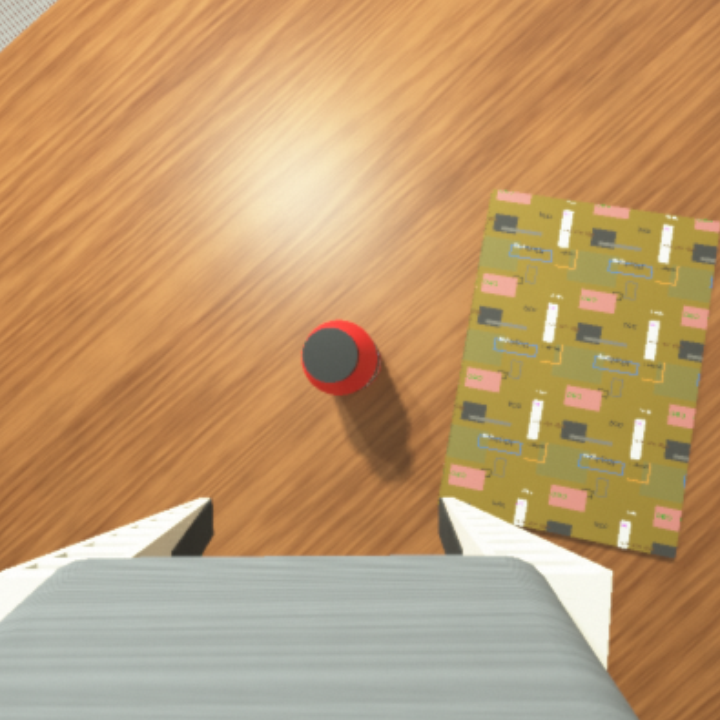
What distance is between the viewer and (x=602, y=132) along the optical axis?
13.55 inches

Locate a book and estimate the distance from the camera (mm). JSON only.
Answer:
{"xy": [582, 369], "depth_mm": 330}

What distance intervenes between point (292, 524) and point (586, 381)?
247 millimetres

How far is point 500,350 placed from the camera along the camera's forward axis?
1.101 feet

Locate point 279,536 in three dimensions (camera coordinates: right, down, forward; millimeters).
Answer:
(-62, 137, 356)

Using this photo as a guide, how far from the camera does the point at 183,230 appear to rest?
37.2 centimetres

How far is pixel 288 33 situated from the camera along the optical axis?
37.0 centimetres

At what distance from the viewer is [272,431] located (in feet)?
1.179

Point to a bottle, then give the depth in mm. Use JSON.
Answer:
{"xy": [339, 358], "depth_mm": 240}

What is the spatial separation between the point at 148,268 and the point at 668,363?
41.3 centimetres

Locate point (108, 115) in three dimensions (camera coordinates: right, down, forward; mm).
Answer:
(-218, -213, 382)

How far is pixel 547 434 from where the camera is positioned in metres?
0.330

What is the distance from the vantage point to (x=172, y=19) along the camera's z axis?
38.0 cm

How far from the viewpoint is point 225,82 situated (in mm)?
374
